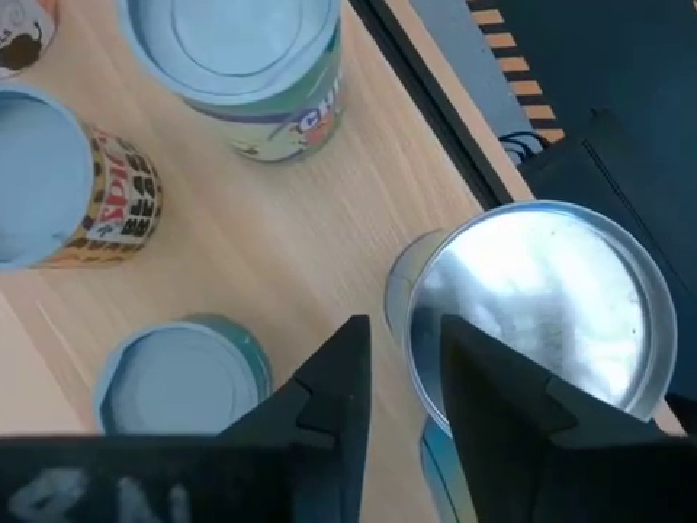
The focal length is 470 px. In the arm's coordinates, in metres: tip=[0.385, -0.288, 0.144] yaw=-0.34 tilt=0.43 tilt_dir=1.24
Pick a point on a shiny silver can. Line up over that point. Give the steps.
Shiny silver can: at (539, 270)
Spot straight below the gripper: (396, 335)
Error right in the image ≈ 0.037 m
Error up in the image ≈ 0.016 m
Image right, in the arm's axes = (cos(yaw), sin(yaw)) = (cos(-0.34), sin(-0.34)) = (0.943, -0.333)
Image up, in the arm's axes = (-sin(yaw), cos(yaw)) = (0.333, 0.943)
Move = error right × image right + error up × image up = 0.037 × (0.943, -0.333) + 0.016 × (0.333, 0.943) = (0.040, 0.003) m
Target = tip + move = (0.385, -0.288) + (0.040, 0.003) = (0.425, -0.285) m
Distance to move = √(0.040² + 0.003²) = 0.040 m
Lined up before moving (within 0.02 m)? 0.040 ≥ 0.02, so no
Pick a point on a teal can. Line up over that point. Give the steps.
Teal can: at (243, 55)
Spot straight below the gripper: (396, 335)
Error right in the image ≈ -0.044 m
Error up in the image ≈ 0.080 m
Image right, in the arm's axes = (cos(yaw), sin(yaw)) = (cos(-0.34), sin(-0.34)) = (0.943, -0.333)
Image up, in the arm's axes = (-sin(yaw), cos(yaw)) = (0.333, 0.943)
Move = error right × image right + error up × image up = -0.044 × (0.943, -0.333) + 0.080 × (0.333, 0.943) = (-0.015, 0.090) m
Target = tip + move = (0.385, -0.288) + (-0.015, 0.090) = (0.370, -0.198) m
Distance to move = √((-0.015)² + 0.090²) = 0.091 m
Lined up before moving (within 0.02 m)? 0.091 ≥ 0.02, so no
